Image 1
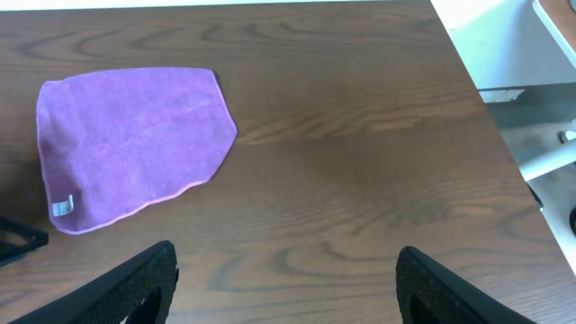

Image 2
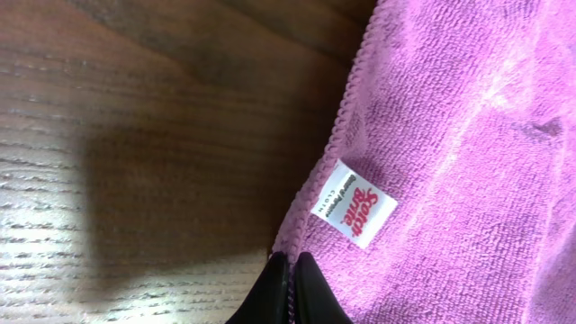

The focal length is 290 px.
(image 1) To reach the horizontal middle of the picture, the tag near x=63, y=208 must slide right.
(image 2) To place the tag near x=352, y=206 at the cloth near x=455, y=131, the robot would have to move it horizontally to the right in the image.
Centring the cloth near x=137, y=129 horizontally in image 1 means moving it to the right.
